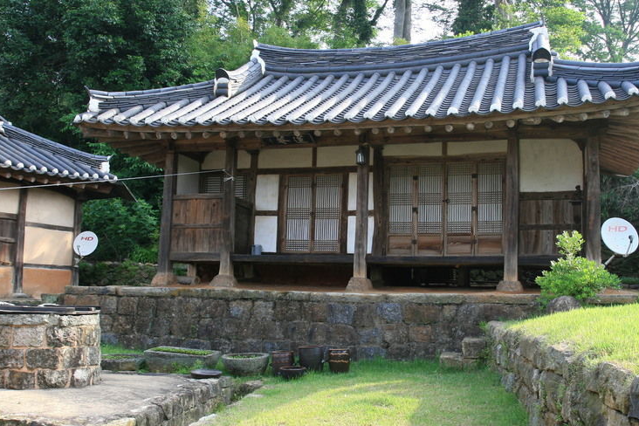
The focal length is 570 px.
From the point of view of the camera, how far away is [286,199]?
1198cm

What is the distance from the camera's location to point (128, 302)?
35.6 ft

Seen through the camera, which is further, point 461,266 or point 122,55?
point 122,55

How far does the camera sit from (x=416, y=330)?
9.21 metres

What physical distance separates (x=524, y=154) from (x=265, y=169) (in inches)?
207

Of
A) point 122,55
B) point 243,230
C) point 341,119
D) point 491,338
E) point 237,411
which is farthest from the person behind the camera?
point 122,55

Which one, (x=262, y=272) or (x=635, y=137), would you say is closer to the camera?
(x=635, y=137)

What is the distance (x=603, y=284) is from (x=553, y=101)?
119 inches

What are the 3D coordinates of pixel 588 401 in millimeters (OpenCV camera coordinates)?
(1764, 1238, 3578)

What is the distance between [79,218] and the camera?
1667cm

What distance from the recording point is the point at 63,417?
502cm

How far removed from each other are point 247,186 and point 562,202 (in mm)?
6308

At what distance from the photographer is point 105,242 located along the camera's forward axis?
18.8 meters

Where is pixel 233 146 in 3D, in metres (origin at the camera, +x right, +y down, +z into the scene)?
(-1.68, -1.30, 11.33)

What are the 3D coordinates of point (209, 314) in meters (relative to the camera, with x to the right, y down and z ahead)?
(-1.99, 1.85, 10.30)

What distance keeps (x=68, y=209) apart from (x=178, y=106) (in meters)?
6.29

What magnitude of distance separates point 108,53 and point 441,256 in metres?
16.1

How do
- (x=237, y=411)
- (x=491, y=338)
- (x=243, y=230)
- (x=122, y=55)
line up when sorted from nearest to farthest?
1. (x=237, y=411)
2. (x=491, y=338)
3. (x=243, y=230)
4. (x=122, y=55)

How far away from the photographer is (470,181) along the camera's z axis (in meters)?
10.9

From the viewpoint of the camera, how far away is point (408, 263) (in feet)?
34.0

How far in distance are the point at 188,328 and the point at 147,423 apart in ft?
16.7

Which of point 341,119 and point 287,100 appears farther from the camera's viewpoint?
point 287,100

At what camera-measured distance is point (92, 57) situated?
2118 cm
